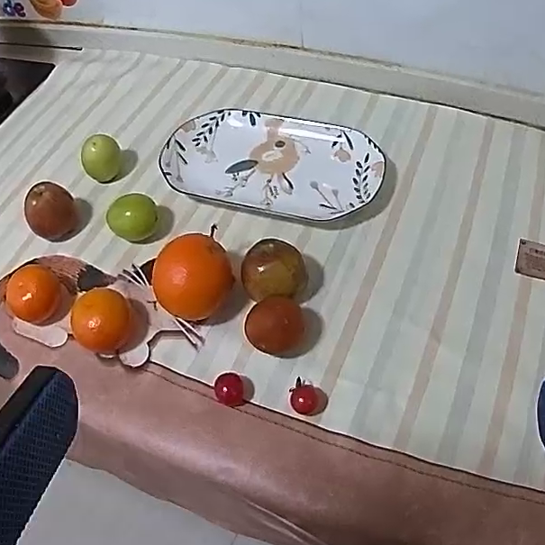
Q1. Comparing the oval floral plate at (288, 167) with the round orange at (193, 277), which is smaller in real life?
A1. the round orange

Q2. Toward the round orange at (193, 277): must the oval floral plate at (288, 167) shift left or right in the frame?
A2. left

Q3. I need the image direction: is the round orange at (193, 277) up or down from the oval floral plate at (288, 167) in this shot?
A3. down

